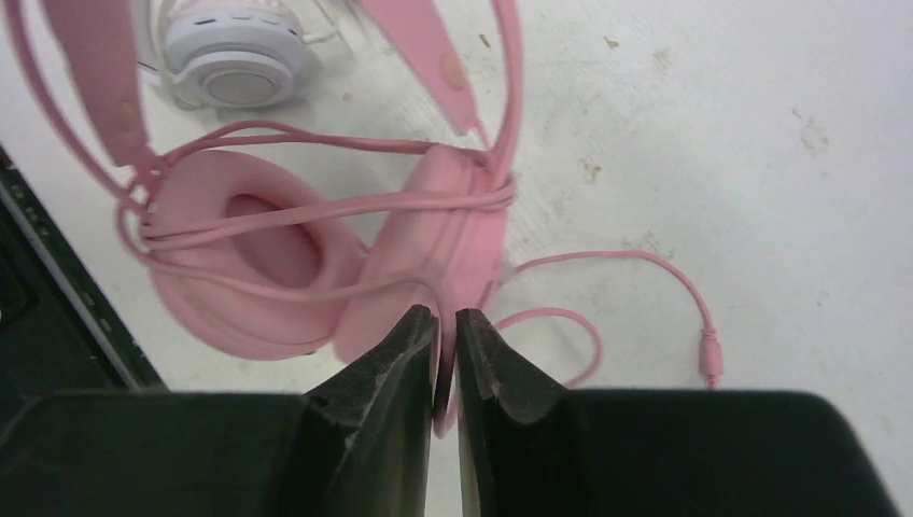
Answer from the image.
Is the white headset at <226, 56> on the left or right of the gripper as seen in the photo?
Left!
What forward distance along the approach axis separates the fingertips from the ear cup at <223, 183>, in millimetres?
That'd be 84 millimetres.
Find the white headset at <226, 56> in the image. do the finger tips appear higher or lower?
In the image, the finger tips appear lower than the white headset at <226, 56>.
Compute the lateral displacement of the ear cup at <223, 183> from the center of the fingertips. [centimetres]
It comes to 10.4 centimetres left.
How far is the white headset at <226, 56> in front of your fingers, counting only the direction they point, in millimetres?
Looks like 192 millimetres.
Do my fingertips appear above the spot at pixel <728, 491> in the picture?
Yes.
